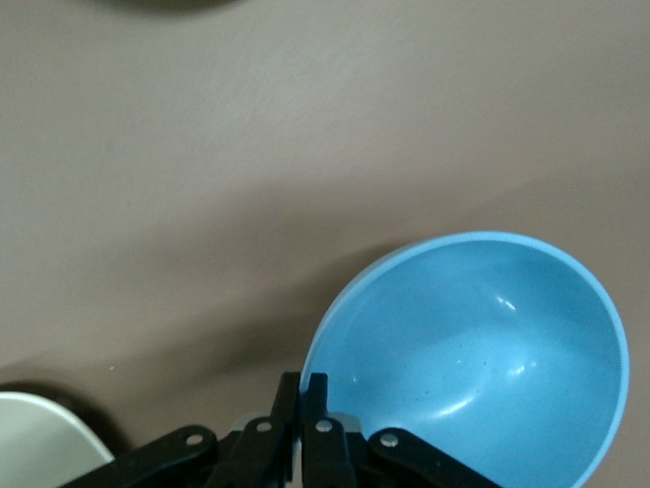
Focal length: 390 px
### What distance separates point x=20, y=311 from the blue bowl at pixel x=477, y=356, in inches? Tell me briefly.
Close to 9.8 in.

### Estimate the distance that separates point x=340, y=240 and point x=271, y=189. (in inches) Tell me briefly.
roughly 1.9 in

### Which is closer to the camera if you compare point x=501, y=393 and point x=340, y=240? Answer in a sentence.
It's point x=501, y=393.

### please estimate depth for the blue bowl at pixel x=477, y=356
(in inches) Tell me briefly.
About 7.4 in from the camera.

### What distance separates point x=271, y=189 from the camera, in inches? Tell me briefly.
Looks like 8.6 in.

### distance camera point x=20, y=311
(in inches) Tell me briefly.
Estimated at 8.7 in.

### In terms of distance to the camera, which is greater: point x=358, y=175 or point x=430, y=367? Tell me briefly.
point x=358, y=175

